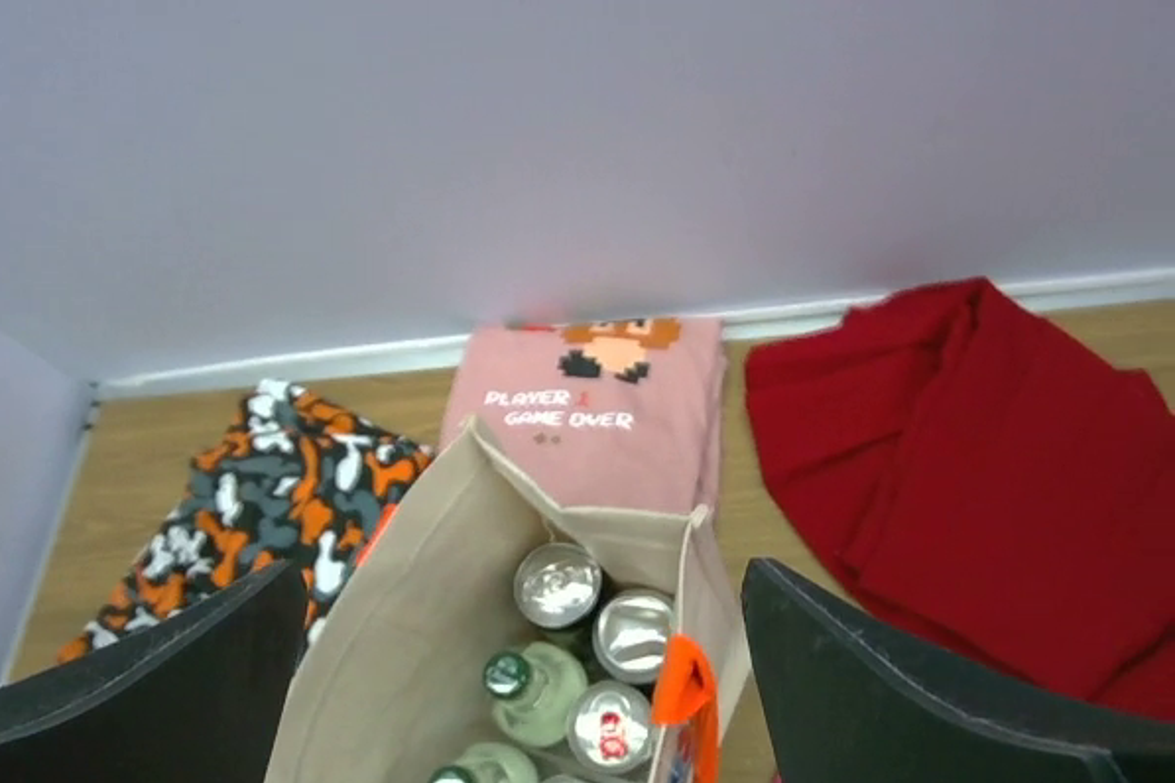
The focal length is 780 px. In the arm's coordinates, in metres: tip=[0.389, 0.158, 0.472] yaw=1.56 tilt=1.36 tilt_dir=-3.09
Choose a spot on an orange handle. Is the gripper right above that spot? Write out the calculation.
Orange handle: pixel (687, 689)
Where the gripper would land: (677, 747)
Offset right in the image ~ 0.009 m
Offset up in the image ~ 0.021 m
Image right, in the arm's axes = (cos(yaw), sin(yaw)) = (cos(1.56), sin(1.56)) = (0.011, 1.000)
Image up, in the arm's axes = (-sin(yaw), cos(yaw)) = (-1.000, 0.011)
Move = offset right * image right + offset up * image up = 0.009 * (0.011, 1.000) + 0.021 * (-1.000, 0.011) = (-0.021, 0.009) m
New position = tip + move = (0.389, 0.158) + (-0.021, 0.009) = (0.368, 0.167) m
Distance to move = sqrt((-0.021)**2 + 0.009**2) = 0.023 m
Lined up (within 0.02 m)? 0.023 >= 0.02, so no
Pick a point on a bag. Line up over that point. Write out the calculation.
Bag: pixel (384, 707)
Where the gripper would land: (677, 747)
Offset right in the image ~ -0.172 m
Offset up in the image ~ 0.039 m
Image right, in the arm's axes = (cos(yaw), sin(yaw)) = (cos(1.56), sin(1.56)) = (0.011, 1.000)
Image up, in the arm's axes = (-sin(yaw), cos(yaw)) = (-1.000, 0.011)
Move = offset right * image right + offset up * image up = -0.172 * (0.011, 1.000) + 0.039 * (-1.000, 0.011) = (-0.041, -0.172) m
New position = tip + move = (0.389, 0.158) + (-0.041, -0.172) = (0.348, -0.014) m
Distance to move = sqrt((-0.041)**2 + (-0.172)**2) = 0.177 m
Lined up already (within 0.02 m)? 0.177 >= 0.02, so no
